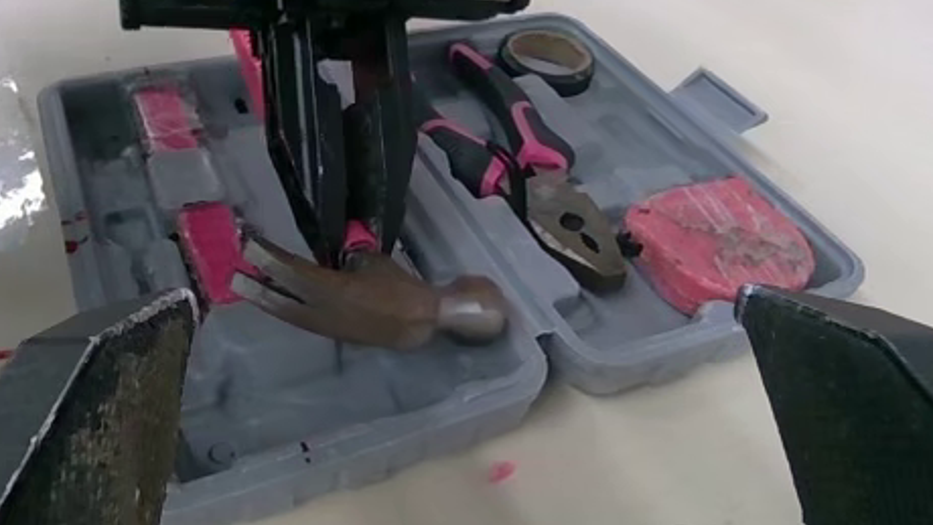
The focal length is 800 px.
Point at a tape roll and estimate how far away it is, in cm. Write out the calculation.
Pixel: (546, 53)
Opposite edges: (506, 40), (592, 77)
Apparent span = √((592 - 506)² + (77 - 40)²) = 94 px
Physical span ≈ 4.2 cm
Distance from the camera = focal length · physical span / apparent span = 800 · 4.2 / 94 = 35.7 cm
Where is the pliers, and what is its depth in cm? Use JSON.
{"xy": [528, 173], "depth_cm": 29.1}
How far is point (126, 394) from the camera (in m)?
0.08
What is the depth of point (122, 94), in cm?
31.2
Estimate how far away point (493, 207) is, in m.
0.27
